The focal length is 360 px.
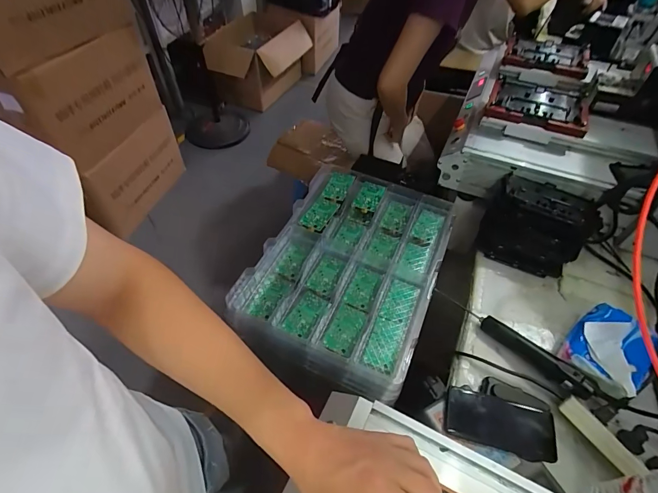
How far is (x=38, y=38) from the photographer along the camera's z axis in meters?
1.284

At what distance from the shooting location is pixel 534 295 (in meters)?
0.746

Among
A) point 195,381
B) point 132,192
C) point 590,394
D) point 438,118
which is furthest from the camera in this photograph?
point 132,192

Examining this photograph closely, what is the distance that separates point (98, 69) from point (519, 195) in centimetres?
158.1

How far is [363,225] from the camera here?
86.4cm

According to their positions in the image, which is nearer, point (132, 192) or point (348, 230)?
point (348, 230)

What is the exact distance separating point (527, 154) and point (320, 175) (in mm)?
478

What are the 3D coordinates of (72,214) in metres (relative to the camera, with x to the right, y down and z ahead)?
(-0.211, -0.026, 0.297)

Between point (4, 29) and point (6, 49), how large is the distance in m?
0.062

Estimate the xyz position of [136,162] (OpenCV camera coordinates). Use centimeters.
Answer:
(-92.0, -40.3, 173.2)

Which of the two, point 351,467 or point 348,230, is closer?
point 351,467

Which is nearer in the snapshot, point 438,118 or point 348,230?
point 348,230

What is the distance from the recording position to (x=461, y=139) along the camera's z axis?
0.862 m

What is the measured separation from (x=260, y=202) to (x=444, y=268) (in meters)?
1.835

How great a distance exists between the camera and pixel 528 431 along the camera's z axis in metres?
0.561

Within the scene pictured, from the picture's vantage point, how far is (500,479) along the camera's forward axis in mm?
425

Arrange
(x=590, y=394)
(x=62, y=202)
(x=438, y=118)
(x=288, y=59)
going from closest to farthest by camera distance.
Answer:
(x=62, y=202)
(x=590, y=394)
(x=438, y=118)
(x=288, y=59)

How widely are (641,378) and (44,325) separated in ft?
2.590

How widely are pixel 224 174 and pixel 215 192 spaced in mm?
188

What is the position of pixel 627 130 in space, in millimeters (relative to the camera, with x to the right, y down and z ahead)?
(669, -259, 810)

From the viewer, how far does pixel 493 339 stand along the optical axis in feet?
2.224

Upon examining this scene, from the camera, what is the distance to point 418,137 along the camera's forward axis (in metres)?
1.337

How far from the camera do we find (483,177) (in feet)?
2.779
